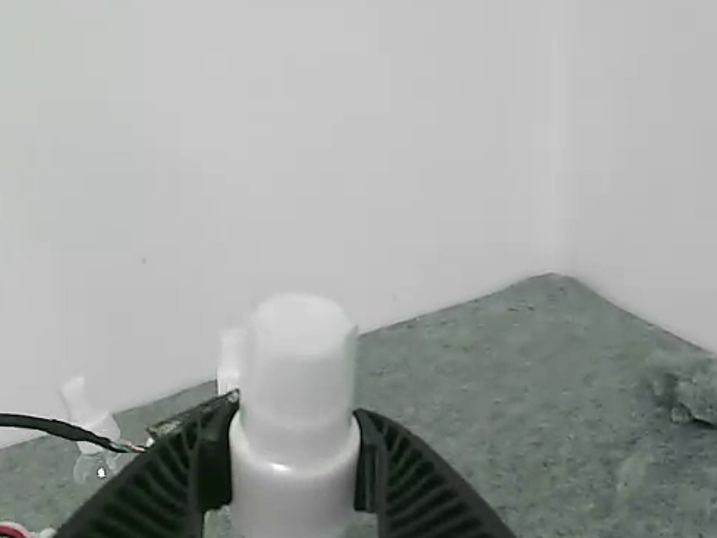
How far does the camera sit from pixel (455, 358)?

Approximately 21.2 inches

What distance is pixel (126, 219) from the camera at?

Approximately 19.1 inches

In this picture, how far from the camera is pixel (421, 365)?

Approximately 21.1 inches

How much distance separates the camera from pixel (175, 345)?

Approximately 21.1 inches

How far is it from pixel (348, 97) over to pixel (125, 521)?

Approximately 18.5 inches

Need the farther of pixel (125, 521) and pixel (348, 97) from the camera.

Pixel (348, 97)

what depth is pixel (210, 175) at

Approximately 19.7 inches

